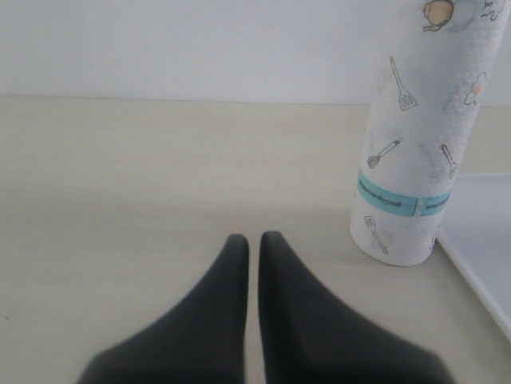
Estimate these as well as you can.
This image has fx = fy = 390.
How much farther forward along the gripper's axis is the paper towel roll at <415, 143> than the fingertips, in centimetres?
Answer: 18.8 cm ahead.
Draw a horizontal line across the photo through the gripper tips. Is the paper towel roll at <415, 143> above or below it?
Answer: In the photo, the paper towel roll at <415, 143> is above the gripper tips.
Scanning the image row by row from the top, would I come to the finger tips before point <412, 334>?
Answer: Yes.
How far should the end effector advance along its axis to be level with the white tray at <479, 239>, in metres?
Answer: Approximately 0.239 m.
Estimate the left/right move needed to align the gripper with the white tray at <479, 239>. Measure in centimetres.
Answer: Approximately 21.8 cm right.
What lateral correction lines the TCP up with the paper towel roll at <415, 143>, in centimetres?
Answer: Close to 12.1 cm right.
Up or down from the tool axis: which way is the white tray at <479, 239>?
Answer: It's down in the gripper's frame.
